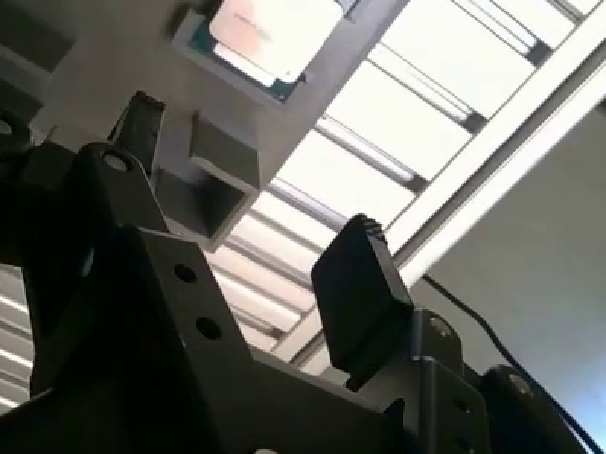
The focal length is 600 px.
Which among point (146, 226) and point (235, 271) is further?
point (235, 271)

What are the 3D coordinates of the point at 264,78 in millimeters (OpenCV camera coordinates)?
(-16, -61, 246)

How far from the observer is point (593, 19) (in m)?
0.27

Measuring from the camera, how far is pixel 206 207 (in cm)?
27.5

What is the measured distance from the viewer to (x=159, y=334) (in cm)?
7.5

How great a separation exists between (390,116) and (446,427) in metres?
0.21

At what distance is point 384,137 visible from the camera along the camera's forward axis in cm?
29.1

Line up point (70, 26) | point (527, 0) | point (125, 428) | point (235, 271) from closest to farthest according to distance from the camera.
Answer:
point (125, 428) < point (70, 26) < point (527, 0) < point (235, 271)

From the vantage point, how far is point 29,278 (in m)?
0.10

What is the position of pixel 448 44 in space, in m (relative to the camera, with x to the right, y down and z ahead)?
(0.063, -0.080, 0.269)

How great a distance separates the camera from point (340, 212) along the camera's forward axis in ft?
1.02

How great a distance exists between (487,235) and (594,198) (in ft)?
0.75

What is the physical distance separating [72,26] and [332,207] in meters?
0.15

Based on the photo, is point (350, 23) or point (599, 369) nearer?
point (350, 23)

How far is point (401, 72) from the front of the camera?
27.3 centimetres

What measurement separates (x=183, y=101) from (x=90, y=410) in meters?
0.21

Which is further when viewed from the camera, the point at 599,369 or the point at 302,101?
the point at 599,369

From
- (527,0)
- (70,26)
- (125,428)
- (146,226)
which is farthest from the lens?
(527,0)

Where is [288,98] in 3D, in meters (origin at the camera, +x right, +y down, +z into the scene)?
(-0.006, -0.054, 0.254)

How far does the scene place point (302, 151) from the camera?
0.947 ft

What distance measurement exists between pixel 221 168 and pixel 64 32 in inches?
3.41

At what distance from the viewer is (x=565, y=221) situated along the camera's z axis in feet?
4.55

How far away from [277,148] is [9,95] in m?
0.12
